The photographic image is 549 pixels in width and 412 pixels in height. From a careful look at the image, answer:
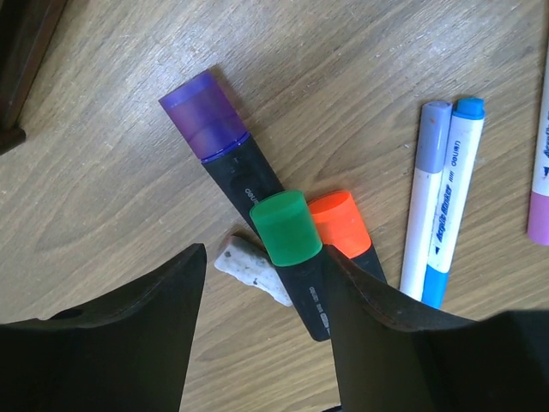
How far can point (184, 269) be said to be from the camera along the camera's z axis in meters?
0.12

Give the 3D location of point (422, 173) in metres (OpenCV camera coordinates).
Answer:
(0.070, -0.017, 0.160)

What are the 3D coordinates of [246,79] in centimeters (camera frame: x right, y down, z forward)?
(-1.3, -5.8, 14.9)

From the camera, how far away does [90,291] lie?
224mm

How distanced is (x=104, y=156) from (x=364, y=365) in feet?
0.52

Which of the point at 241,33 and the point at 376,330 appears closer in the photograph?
the point at 376,330

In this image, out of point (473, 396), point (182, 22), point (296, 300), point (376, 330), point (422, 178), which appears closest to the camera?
point (473, 396)

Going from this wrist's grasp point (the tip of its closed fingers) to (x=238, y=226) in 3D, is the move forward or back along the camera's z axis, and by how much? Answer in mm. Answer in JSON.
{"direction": "forward", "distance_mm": 41}

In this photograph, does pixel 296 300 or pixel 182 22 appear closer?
pixel 182 22

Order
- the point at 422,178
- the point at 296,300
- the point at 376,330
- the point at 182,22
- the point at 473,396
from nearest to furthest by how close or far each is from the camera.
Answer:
1. the point at 473,396
2. the point at 376,330
3. the point at 182,22
4. the point at 422,178
5. the point at 296,300

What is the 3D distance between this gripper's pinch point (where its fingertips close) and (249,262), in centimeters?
4.2

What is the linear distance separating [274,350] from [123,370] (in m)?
0.19

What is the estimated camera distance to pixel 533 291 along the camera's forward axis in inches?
8.04

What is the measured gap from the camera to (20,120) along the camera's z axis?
16.4 centimetres

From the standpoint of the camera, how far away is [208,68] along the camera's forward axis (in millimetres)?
147

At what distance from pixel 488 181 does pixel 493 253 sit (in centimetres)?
4.9

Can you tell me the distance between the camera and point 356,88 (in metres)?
0.15

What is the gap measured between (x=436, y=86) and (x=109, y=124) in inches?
6.04

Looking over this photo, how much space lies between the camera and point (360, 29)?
137mm

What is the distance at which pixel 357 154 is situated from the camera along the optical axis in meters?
0.16

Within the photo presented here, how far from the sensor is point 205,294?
0.22 m

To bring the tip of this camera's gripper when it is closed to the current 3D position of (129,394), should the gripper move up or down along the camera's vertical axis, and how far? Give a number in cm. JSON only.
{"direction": "down", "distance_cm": 2.3}

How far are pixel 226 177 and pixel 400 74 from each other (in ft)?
0.29

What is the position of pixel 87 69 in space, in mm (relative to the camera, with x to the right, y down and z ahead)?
(-85, -63, 150)

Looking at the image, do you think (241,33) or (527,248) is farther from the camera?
(527,248)

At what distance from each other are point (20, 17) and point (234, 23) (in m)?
0.08

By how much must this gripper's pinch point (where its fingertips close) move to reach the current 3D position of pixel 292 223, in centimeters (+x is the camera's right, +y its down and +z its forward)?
(1.4, -1.3, 0.3)
